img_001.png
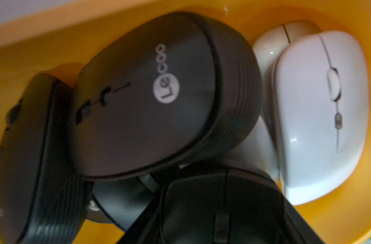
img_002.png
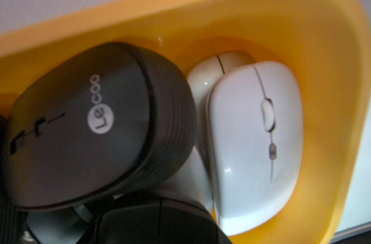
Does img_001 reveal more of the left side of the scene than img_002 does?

yes

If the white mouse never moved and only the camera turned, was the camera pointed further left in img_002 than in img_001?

no

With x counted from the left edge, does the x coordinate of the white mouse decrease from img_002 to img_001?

no

